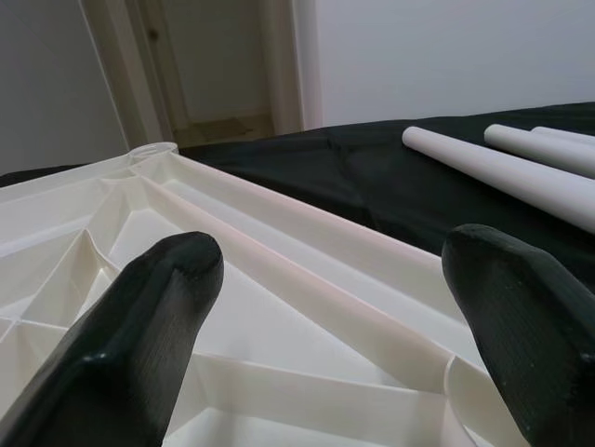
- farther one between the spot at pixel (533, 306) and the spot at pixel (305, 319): the spot at pixel (305, 319)
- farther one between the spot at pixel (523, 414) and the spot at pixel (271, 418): the spot at pixel (271, 418)
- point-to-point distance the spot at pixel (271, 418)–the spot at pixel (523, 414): 10 cm
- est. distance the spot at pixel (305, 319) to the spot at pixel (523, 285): 13 cm
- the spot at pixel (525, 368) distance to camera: 7 cm
